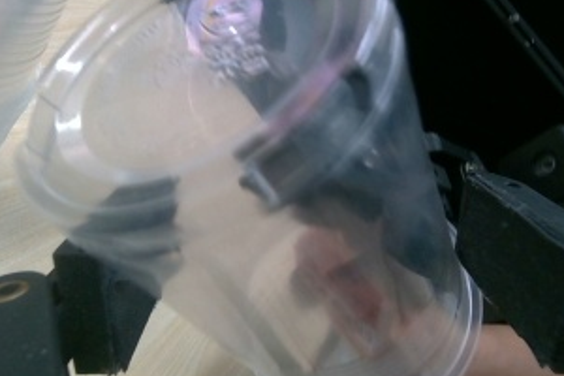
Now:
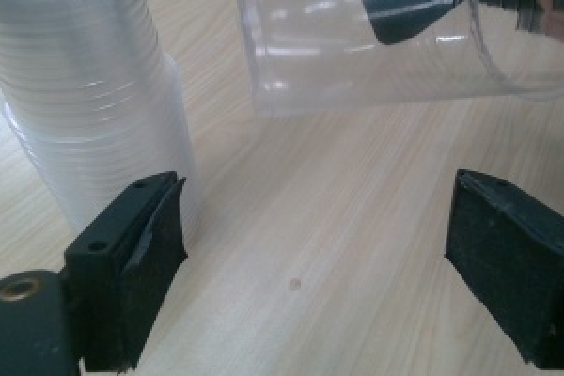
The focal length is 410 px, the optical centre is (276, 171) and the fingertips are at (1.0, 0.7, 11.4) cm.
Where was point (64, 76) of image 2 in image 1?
out of view
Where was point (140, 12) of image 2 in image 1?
[45, 24]
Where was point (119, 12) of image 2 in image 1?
[24, 12]
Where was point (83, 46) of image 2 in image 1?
out of view
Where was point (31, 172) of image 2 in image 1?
out of view
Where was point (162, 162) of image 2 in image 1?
out of view
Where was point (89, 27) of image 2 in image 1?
out of view
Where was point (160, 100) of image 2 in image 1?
out of view
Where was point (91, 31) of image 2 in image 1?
out of view
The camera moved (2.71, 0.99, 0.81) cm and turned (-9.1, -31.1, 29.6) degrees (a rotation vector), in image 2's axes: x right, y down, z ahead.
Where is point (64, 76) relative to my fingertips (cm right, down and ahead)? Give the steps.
Match in image 1: out of view, so can't triangulate
Depth by eye ~ 13.9 cm
Right of the camera = (x - centre x) * depth / focal length = (64 - 276) * 13.9 / 410 = -7.2 cm
Down from the camera = (y - centre y) * depth / focal length = (76 - 171) * 13.9 / 410 = -3.2 cm
Offset = (right, down, depth) - fingertips = (-7.2, -3.2, 13.9) - (1.0, 0.7, 11.4) = (-8.2, -3.9, 2.5) cm
Would the fingertips close on that exact spot? no
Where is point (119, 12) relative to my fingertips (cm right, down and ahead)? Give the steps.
Match in image 1: (24, 12)
Lens distortion: small
With the camera's turn undone = (24, 12) rotated by (9.1, 31.1, -29.6) degrees = (208, 49)
Shift in x = 208 - 119 = 89 px
Pixels from centre = 208 - 276 = -68 px
Depth = (focal length * move right - pixels from centre * move ahead) / shift = (410 * 2.71 - (-68) * 0.81) / 89 = (1111.1 - (-55.08)) / 89 = 1166.18 / 89 = 13.1 cm
Right of the camera = (x - centre x) * depth / focal length = (119 - 276) * 13.1 / 410 = -5.0 cm
Down from the camera = (y - centre y) * depth / focal length = (12 - 171) * 13.1 / 410 = -5.1 cm
Offset = (right, down, depth) - fingertips = (-5.0, -5.1, 13.1) - (1.0, 0.7, 11.4) = (-6.0, -5.8, 1.7) cm
Would the fingertips close on that exact spot? no
